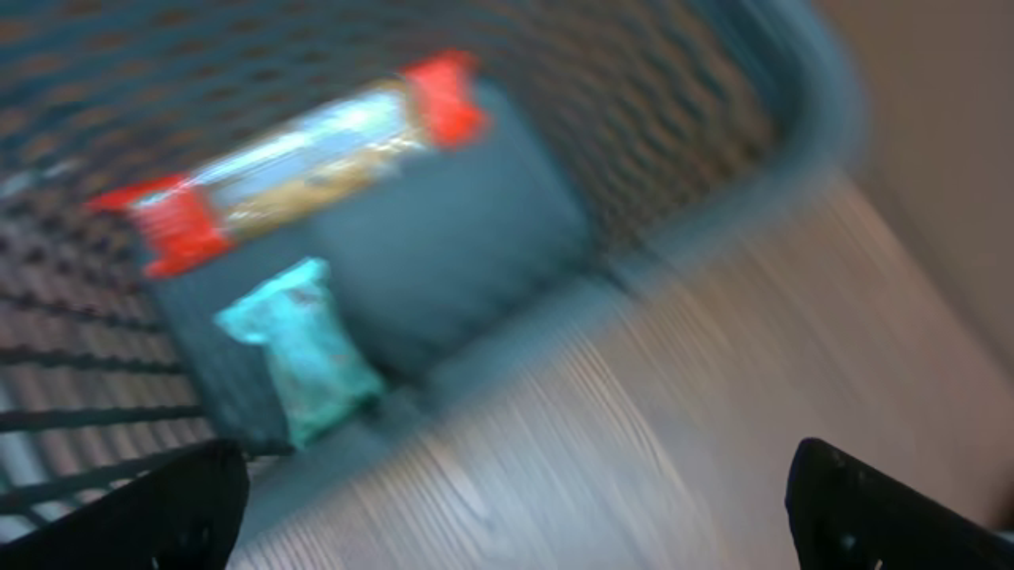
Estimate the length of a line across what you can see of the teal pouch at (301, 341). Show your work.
Actual span ≈ 12.3 cm
Opposite edges: (264, 282), (347, 414)
Apparent span = √((347 - 264)² + (414 - 282)²) = 156 px
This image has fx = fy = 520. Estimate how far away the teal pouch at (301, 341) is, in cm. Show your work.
Distance from the camera = focal length × actual span / apparent span = 520 × 12.3 / 156 = 41.0 cm
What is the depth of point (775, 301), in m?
0.534
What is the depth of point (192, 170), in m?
0.372
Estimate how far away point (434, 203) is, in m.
0.462
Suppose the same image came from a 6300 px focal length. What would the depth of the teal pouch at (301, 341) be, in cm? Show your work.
Distance from the camera = focal length × actual span / apparent span = 6300 × 12.3 / 156 = 496.7 cm
